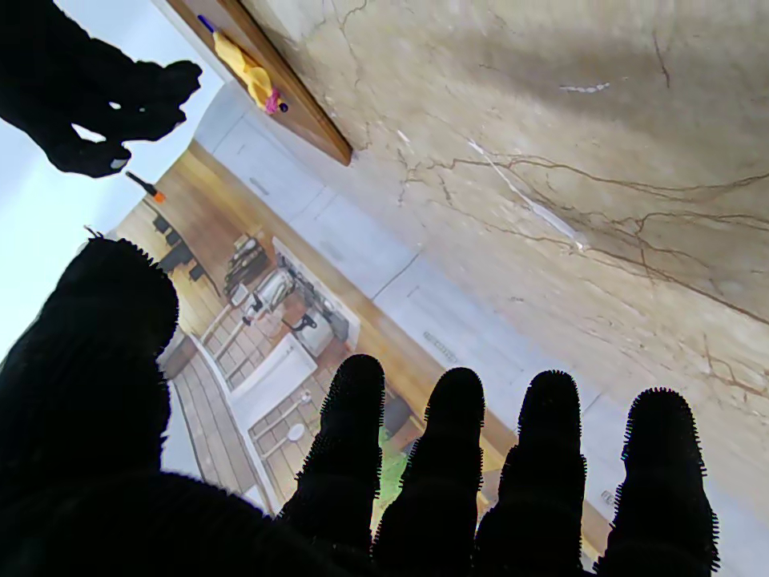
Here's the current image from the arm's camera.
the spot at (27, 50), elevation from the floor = 14.2 cm
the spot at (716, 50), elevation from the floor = 0.0 cm
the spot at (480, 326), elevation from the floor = 2.6 cm
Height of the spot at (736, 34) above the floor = 0.0 cm
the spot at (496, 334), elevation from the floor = 2.0 cm
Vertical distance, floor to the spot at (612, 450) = 4.1 cm
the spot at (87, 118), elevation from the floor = 15.0 cm
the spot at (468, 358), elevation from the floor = 7.6 cm
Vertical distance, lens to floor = 10.0 cm
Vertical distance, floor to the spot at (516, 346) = 1.5 cm
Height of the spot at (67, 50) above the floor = 12.7 cm
